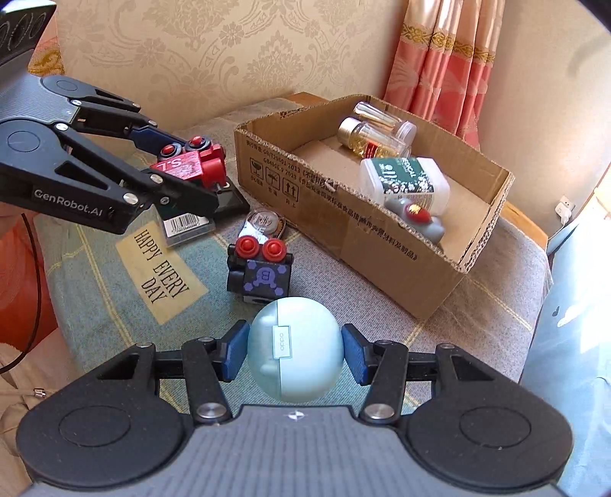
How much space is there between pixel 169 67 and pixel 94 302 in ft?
1.148

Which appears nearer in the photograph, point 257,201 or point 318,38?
point 257,201

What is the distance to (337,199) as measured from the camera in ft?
0.717

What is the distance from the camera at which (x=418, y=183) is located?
0.830ft

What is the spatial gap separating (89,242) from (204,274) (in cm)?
15.5

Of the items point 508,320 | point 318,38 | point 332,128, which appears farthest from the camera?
point 318,38

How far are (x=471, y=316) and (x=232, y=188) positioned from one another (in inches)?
11.34

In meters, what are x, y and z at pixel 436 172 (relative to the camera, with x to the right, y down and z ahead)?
(0.147, -0.093, 0.262)

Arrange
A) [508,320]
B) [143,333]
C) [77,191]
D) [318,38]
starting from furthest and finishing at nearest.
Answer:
[318,38] > [508,320] > [143,333] > [77,191]

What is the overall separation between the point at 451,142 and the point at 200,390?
412mm

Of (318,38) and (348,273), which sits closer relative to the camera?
(348,273)

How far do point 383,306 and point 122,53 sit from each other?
1.477 ft

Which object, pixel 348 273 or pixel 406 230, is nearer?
pixel 406 230

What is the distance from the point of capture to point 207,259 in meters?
0.260

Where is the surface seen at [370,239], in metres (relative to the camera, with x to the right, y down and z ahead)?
(0.058, -0.017, 0.217)

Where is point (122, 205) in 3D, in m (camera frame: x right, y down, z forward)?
(-0.074, -0.024, 0.103)

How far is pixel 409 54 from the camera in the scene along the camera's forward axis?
63.7cm

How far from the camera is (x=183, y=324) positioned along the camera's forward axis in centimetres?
21.8

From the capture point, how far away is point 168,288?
237mm

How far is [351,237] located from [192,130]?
0.329m

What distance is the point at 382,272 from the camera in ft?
0.743

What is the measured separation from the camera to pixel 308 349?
0.125 meters

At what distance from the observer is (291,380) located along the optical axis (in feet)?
0.394
